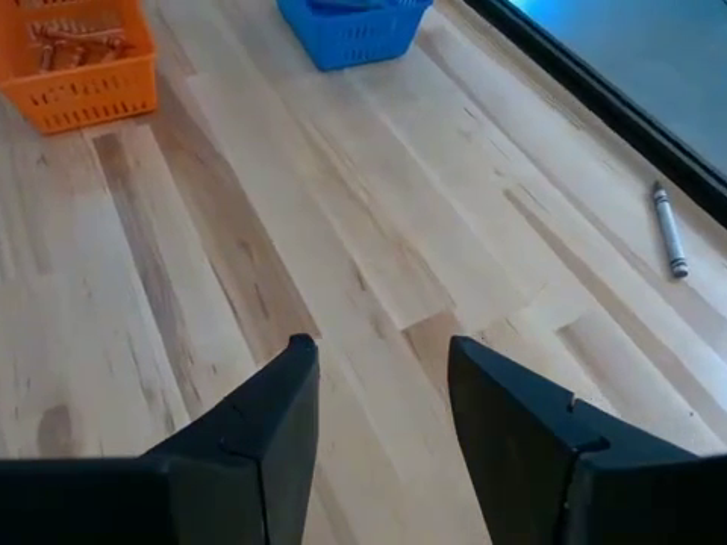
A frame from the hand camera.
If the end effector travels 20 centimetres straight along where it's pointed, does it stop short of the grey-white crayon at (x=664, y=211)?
yes
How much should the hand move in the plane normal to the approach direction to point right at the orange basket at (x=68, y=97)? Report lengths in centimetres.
The alignment correction needed for the orange basket at (x=68, y=97) in the end effector's frame is 21.4 centimetres to the left and 5.1 centimetres up.
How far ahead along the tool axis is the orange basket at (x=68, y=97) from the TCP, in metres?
0.281 metres more.
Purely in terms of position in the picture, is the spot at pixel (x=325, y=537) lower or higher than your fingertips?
The spot at pixel (x=325, y=537) is lower in the picture.
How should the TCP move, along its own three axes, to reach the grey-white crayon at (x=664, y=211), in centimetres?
Shift 23.4 centimetres to the right, 3.2 centimetres down and 27.1 centimetres forward.
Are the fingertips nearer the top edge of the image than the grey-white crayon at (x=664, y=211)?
No.
